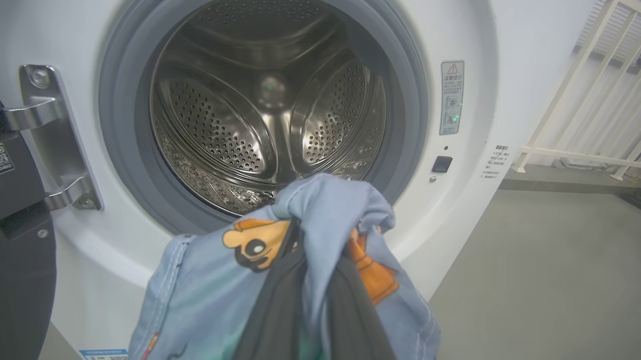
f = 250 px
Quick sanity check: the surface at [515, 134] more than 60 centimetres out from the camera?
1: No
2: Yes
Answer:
1
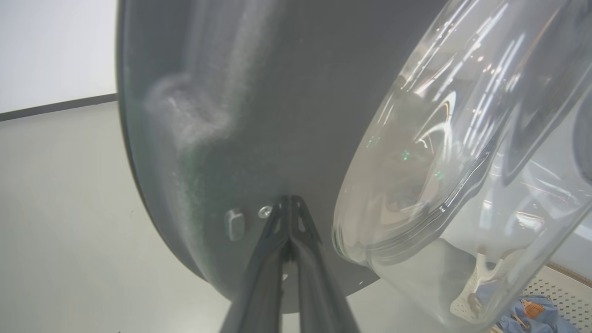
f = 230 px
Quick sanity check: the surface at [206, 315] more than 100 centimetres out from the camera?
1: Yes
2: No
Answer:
2
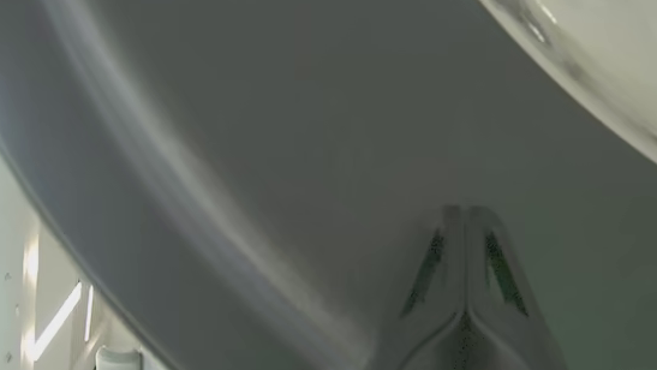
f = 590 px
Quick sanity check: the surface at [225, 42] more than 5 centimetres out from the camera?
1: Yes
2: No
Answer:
1
